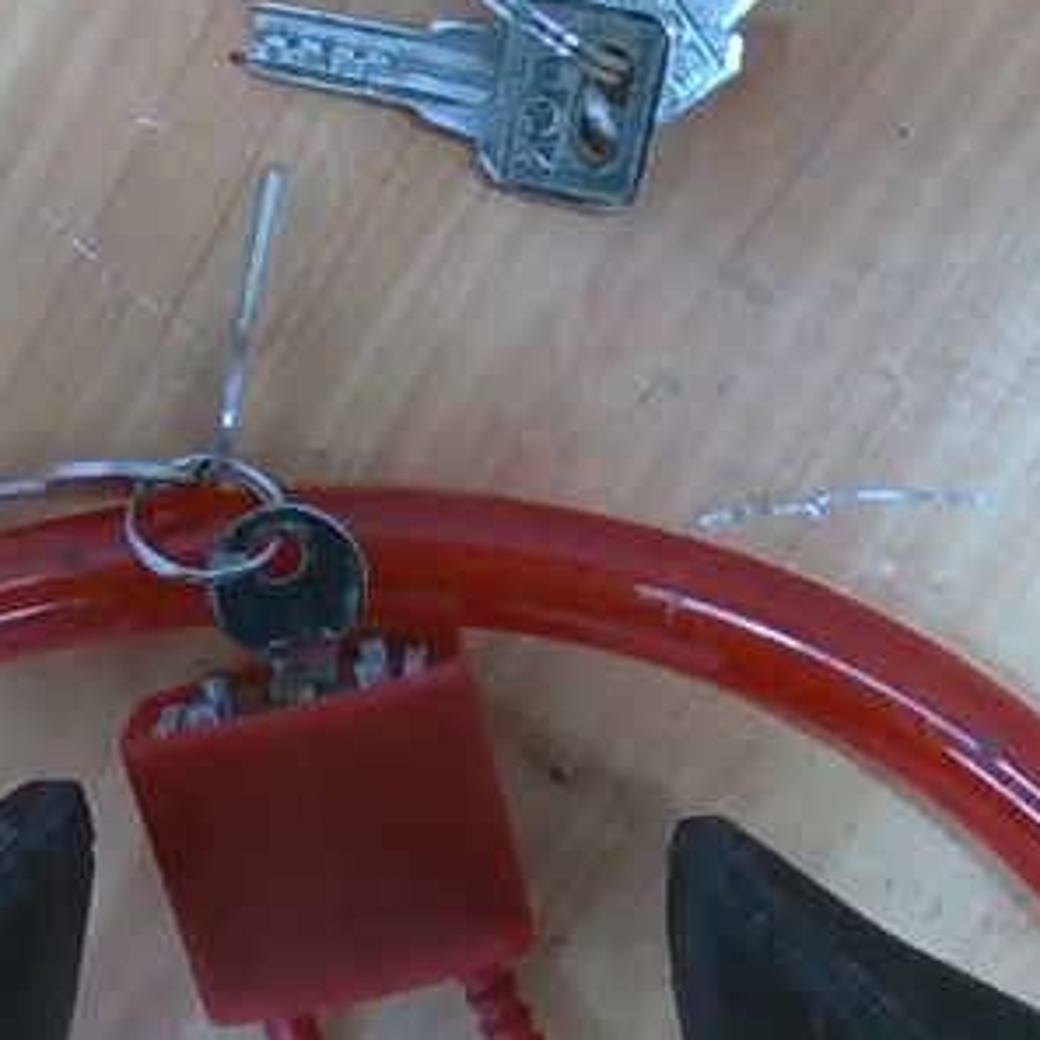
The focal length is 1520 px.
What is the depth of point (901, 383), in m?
0.147
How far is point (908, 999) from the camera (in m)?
0.094
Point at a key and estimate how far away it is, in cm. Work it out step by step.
Position in the image: (481, 82)
Endpoints: (253, 28), (656, 120)
Size in pixels = √((656 − 253)² + (120 − 28)²) = 413 px
Real size ≈ 4.0 cm
Depth = focal length × real size ÷ size in pixels = 1520 × 4.0 ÷ 413 = 14.7 cm
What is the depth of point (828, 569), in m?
0.150
